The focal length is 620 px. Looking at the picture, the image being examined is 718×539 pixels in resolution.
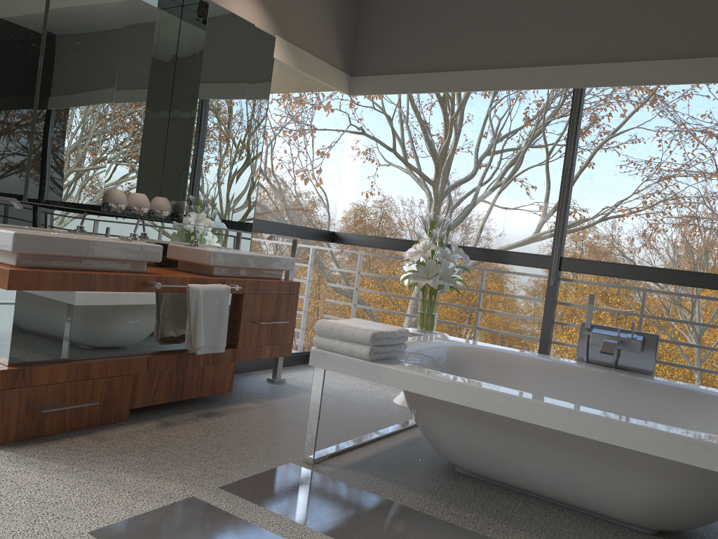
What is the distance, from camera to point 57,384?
2.67 metres

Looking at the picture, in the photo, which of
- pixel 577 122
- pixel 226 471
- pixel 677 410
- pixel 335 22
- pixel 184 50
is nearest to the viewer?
pixel 226 471

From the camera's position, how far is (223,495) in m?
2.28

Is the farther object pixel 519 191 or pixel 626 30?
pixel 519 191

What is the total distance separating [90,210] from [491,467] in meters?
2.32

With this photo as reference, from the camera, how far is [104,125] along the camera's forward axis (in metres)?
3.20

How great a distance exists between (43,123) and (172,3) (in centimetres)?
126

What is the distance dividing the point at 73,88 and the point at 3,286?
43.8 inches

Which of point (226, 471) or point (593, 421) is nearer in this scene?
point (593, 421)

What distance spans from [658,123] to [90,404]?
5202mm

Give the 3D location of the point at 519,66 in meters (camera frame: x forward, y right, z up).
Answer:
(4.26, 1.10, 1.35)

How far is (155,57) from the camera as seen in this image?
3687 millimetres

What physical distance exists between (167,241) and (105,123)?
2.48ft

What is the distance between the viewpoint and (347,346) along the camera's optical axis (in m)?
2.63

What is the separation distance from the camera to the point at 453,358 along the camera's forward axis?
3439mm

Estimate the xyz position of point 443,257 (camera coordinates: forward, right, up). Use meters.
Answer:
(3.98, 0.54, 0.04)

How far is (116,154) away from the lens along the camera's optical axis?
3544 mm

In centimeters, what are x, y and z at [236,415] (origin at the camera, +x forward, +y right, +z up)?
(331, -65, -81)

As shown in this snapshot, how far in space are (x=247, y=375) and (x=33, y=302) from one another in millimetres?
1911

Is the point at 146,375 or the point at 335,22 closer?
the point at 146,375

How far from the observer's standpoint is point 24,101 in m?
2.87

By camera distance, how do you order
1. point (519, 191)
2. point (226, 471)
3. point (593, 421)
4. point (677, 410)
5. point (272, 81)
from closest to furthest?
point (593, 421) < point (226, 471) < point (677, 410) < point (519, 191) < point (272, 81)

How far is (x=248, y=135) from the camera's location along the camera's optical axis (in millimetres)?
4101
